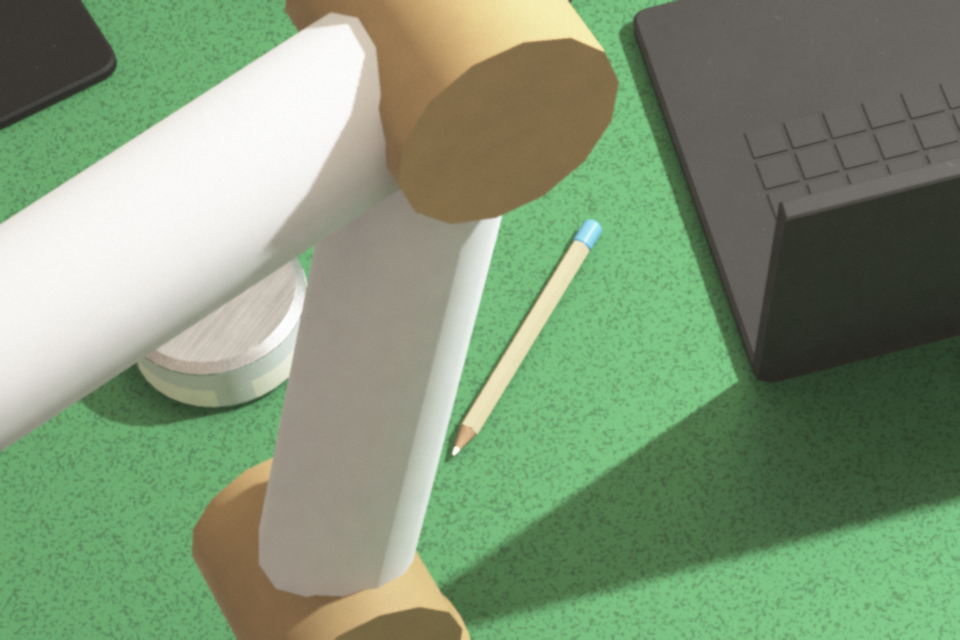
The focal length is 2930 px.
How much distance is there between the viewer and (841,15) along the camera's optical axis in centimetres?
140.5

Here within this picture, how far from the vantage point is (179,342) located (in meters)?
1.31

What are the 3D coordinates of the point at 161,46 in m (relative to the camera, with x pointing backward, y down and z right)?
(-1.457, -0.136, -0.158)

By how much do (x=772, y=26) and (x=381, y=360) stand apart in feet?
1.50

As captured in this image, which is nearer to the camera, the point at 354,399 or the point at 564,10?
the point at 564,10

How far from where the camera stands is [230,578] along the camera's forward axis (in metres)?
1.14

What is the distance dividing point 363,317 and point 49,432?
369mm

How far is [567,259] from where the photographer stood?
1344mm

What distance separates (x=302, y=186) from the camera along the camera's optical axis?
0.91m

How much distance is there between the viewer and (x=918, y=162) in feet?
4.42

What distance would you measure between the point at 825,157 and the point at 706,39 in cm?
9.3

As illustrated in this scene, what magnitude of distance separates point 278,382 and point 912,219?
0.33 m

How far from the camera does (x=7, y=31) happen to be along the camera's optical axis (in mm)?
1462

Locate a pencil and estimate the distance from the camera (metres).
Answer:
(527, 333), 1.322 metres

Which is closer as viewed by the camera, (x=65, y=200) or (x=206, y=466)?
(x=65, y=200)

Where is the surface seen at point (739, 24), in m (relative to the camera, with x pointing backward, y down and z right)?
(-1.409, -0.142, 0.125)

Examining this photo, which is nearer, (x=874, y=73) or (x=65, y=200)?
(x=65, y=200)

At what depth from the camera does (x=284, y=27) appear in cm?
145.5
